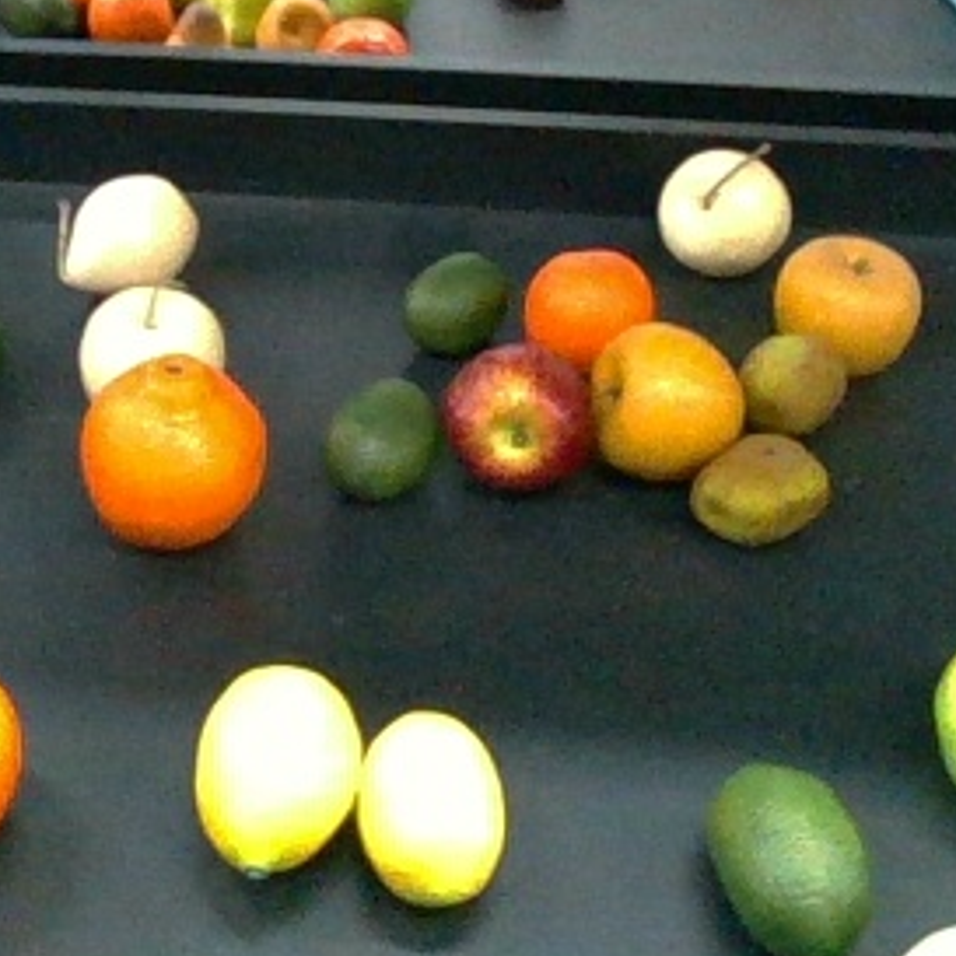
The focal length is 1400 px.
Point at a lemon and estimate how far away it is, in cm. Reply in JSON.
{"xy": [432, 807], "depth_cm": 54.4}
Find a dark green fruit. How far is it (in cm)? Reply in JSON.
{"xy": [789, 859], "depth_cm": 51.4}
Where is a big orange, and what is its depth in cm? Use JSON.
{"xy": [176, 453], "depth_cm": 69.6}
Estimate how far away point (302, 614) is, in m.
0.685
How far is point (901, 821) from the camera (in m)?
0.571
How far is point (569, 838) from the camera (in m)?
0.570
